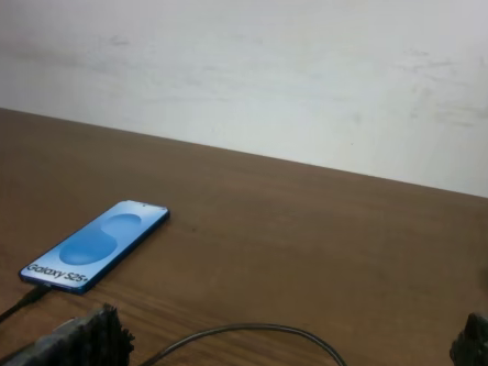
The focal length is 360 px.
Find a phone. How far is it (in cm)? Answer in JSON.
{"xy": [76, 263], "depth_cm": 35.9}
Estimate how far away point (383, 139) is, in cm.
59.2
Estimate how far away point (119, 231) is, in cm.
41.1
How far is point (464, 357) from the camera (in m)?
0.09
